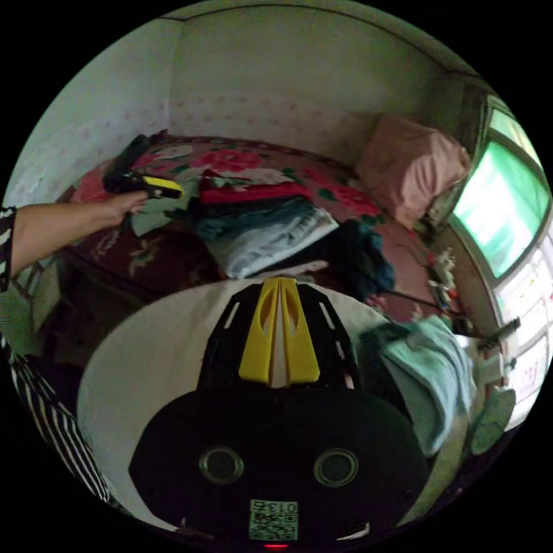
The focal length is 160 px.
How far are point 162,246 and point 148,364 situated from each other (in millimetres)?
403

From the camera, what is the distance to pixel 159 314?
1.065ft

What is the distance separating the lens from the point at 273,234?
1.320 ft

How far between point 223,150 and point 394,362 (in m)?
1.71

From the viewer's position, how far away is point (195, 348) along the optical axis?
12.18 inches

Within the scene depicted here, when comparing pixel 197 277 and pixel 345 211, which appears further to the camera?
pixel 345 211

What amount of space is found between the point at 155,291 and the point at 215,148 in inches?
57.15

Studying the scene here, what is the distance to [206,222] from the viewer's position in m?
0.35

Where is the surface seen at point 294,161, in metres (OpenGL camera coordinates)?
(0.141, 1.033, -1.165)

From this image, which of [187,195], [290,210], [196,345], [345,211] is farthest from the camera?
[345,211]

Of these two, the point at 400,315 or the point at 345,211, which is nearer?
the point at 400,315

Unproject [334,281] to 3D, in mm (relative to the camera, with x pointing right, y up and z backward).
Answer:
(199, -2, -546)

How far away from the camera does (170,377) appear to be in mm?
264

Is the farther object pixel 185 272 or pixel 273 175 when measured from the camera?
pixel 273 175

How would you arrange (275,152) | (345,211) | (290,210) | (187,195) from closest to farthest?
(290,210) < (187,195) < (345,211) < (275,152)

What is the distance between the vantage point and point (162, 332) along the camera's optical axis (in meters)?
0.31

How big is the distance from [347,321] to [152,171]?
149.7 centimetres

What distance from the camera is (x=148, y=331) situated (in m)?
0.30

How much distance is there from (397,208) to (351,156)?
1.01 meters

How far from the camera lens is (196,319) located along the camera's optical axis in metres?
0.34

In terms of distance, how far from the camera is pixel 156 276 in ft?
1.42

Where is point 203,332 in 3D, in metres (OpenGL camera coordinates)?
(-0.168, -0.114, -0.331)

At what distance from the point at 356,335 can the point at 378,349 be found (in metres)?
0.11
